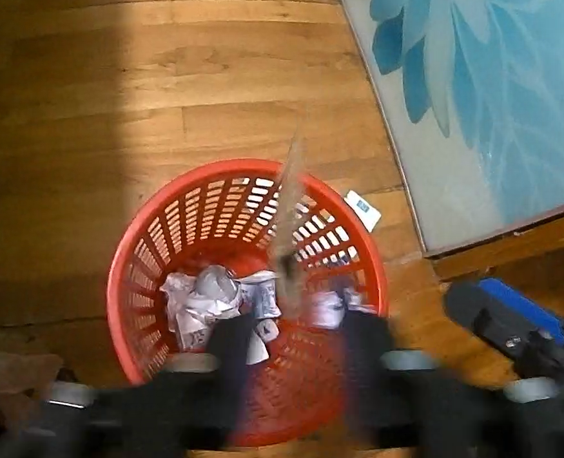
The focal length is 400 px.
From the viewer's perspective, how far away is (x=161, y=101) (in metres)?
0.611

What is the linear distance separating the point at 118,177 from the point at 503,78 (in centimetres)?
57.3

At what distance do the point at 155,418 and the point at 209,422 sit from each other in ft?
0.037

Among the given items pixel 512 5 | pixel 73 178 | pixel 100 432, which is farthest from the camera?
pixel 73 178

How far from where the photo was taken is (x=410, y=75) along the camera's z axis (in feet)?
2.068

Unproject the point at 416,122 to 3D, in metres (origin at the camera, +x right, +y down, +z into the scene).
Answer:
(0.234, -0.184, 0.650)

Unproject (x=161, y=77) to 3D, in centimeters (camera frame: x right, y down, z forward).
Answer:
(-20.7, -25.4, 62.0)

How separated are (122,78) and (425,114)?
518 millimetres

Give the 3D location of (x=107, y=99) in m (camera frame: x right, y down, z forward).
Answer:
(-0.289, -0.207, 0.583)

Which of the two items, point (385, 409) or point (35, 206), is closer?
point (385, 409)

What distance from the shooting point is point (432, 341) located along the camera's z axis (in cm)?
69.8

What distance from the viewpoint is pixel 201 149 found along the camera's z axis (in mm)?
614

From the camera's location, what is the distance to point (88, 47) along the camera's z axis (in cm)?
59.1

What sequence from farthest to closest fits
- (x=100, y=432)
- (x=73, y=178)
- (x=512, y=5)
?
1. (x=73, y=178)
2. (x=512, y=5)
3. (x=100, y=432)

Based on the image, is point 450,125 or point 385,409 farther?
point 450,125

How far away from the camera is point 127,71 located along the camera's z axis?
0.605 meters

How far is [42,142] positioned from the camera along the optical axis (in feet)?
1.762

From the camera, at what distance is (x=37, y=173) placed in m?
0.526

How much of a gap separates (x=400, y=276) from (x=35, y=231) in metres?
0.613

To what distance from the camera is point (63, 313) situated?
499 millimetres

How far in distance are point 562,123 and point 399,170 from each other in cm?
36.0

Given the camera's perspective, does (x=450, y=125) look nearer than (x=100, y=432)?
No

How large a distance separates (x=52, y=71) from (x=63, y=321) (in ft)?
1.349
